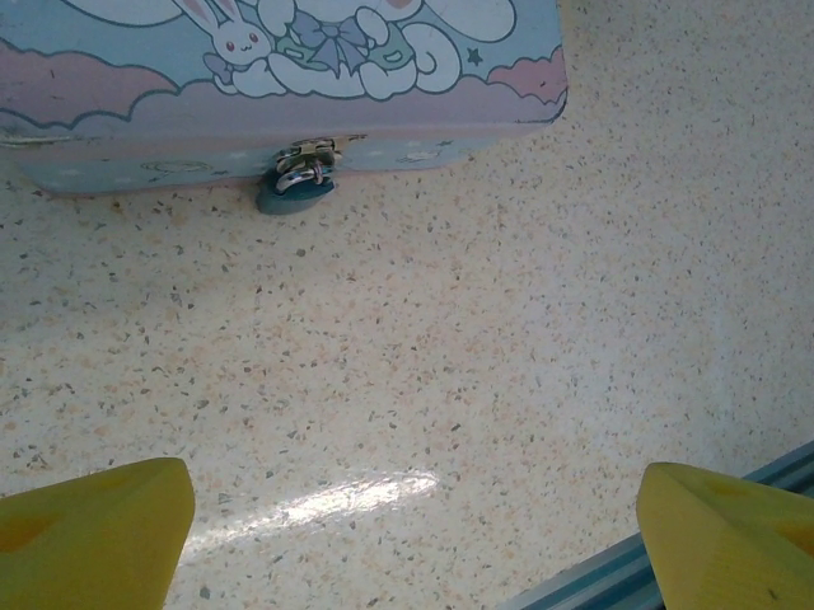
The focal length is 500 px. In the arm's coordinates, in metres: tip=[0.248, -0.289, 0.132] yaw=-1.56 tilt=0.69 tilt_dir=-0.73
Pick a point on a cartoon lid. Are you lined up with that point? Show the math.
Cartoon lid: pixel (145, 66)
Spot straight below the gripper: (268, 393)
Offset right in the picture ≈ -0.046 m
Offset up in the picture ≈ 0.090 m
Picture right, in the arm's axes = (cos(yaw), sin(yaw)) = (cos(-1.56), sin(-1.56)) = (0.011, -1.000)
Picture up, in the arm's axes = (-sin(yaw), cos(yaw)) = (1.000, 0.011)
Move = offset right × picture right + offset up × picture up = -0.046 × (0.011, -1.000) + 0.090 × (1.000, 0.011) = (0.089, 0.047) m
Goal = tip + move = (0.248, -0.289) + (0.089, 0.047) = (0.337, -0.242) m
Distance to move = √(0.089² + 0.047²) = 0.101 m
Lined up (within 0.02 m)? 0.101 ≥ 0.02, so no
